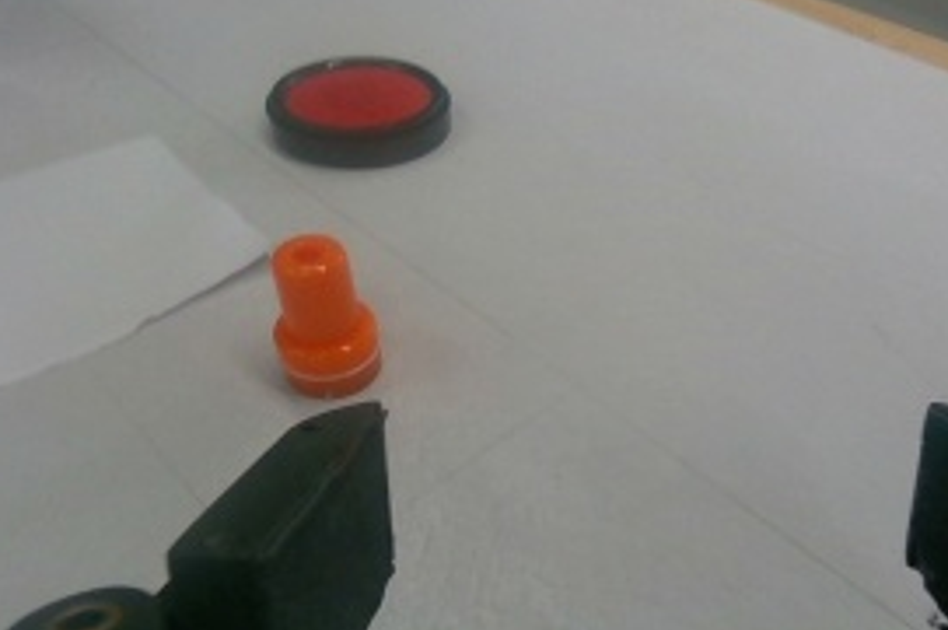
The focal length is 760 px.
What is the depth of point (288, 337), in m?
0.192
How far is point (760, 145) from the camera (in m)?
0.312
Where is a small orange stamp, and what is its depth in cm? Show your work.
Location: (323, 316)
Edges: (327, 236), (327, 393)
Size in the image = 393 − 236 = 157 px
Actual size ≈ 4.0 cm
Depth = focal length × actual size ÷ size in the image = 760 × 4.0 ÷ 157 = 19.4 cm
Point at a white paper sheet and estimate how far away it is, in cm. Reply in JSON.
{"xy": [8, 267], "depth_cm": 22.9}
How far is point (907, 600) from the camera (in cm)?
16.9
